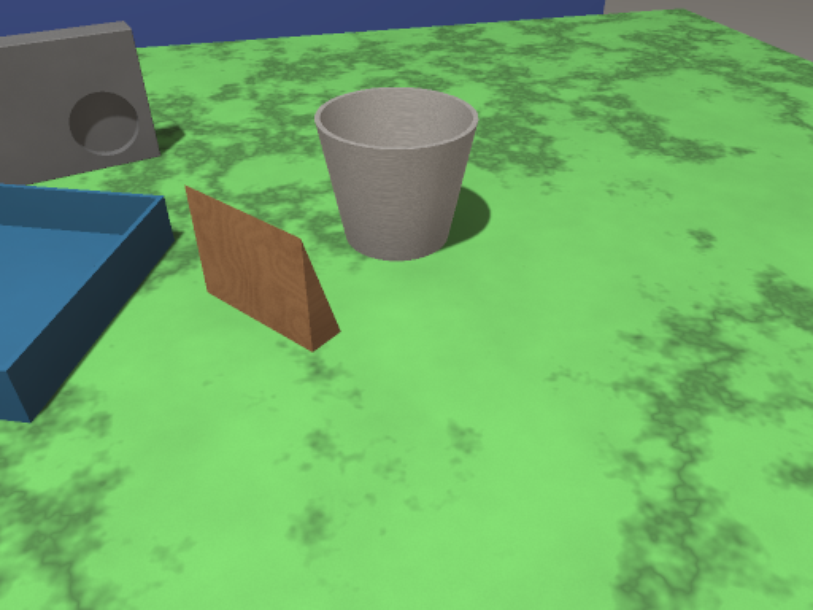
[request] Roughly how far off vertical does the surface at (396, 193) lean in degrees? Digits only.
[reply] 10
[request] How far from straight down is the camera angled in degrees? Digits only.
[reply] 53
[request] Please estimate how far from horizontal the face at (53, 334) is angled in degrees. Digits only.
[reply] 89
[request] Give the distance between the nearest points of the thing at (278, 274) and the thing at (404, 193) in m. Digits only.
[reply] 0.06
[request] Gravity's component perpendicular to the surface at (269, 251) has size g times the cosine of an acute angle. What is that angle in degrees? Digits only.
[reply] 90
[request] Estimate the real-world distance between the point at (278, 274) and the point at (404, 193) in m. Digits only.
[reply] 0.09
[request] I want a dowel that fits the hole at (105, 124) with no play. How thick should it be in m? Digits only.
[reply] 0.05
